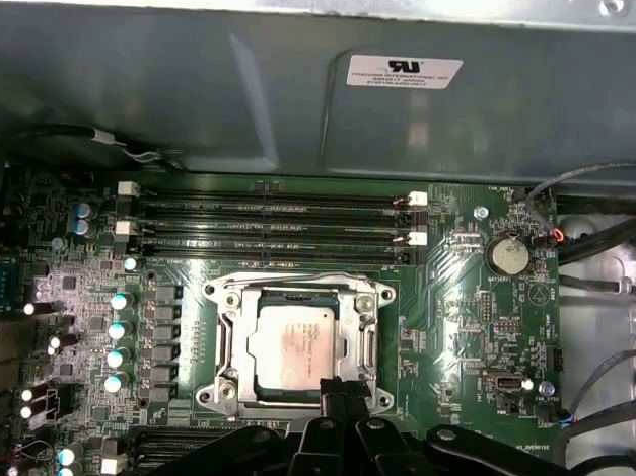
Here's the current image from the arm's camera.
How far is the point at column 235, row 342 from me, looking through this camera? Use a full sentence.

The depth of the point at column 235, row 342 is 20.5 cm.

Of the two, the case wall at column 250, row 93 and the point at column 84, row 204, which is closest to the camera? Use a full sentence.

Of the case wall at column 250, row 93 and the point at column 84, row 204, nearest the camera position is the case wall at column 250, row 93.

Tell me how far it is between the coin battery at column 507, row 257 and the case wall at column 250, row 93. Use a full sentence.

The 3D distance between the coin battery at column 507, row 257 and the case wall at column 250, row 93 comes to 16.0 cm.

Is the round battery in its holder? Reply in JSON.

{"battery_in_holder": true}

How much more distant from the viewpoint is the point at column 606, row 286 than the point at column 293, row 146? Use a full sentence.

The depth of the point at column 606, row 286 exceeds that of the point at column 293, row 146 by 5.5 cm.

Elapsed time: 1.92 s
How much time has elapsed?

The elapsed time is 1.92 s.

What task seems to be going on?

Assembling or disassembling a computer

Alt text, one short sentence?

A black robot gripper reaches over a green computer motherboard inside a metal case.

